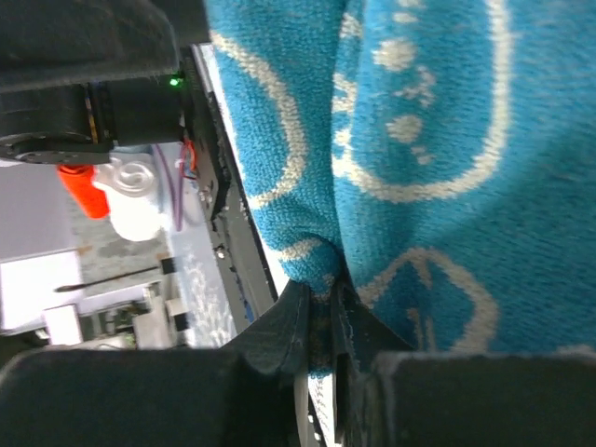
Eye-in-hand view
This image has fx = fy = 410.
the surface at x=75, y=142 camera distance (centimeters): 30.2
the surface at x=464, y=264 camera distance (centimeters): 9.2
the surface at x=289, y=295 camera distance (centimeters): 11.2
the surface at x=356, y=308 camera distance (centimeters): 10.1
